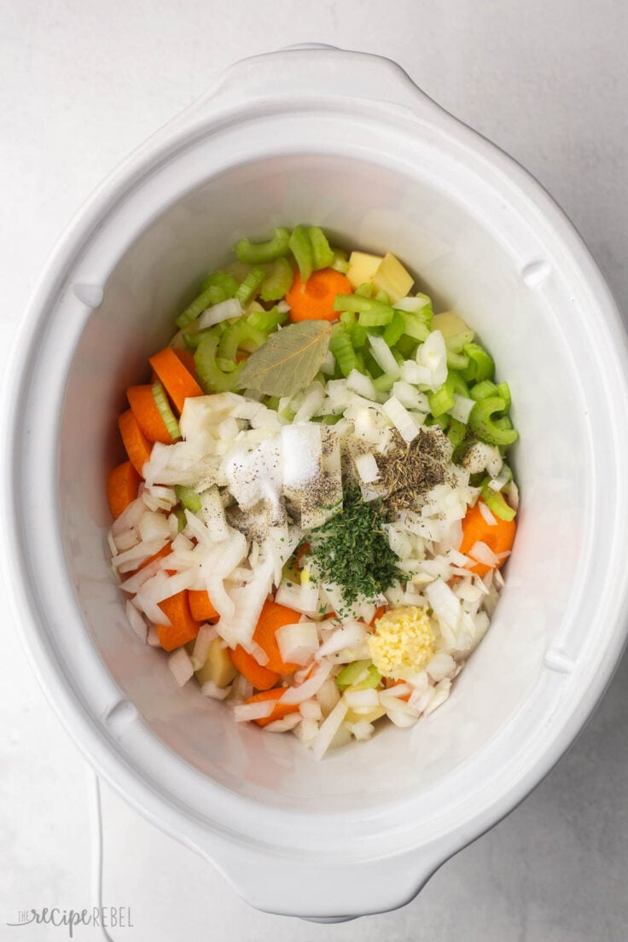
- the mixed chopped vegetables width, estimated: 16.8 centimeters
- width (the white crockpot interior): 21.0 centimeters
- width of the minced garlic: 3.0 centimeters
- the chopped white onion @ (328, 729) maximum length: 2.6 centimeters
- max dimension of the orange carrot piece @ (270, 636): 2.9 centimeters
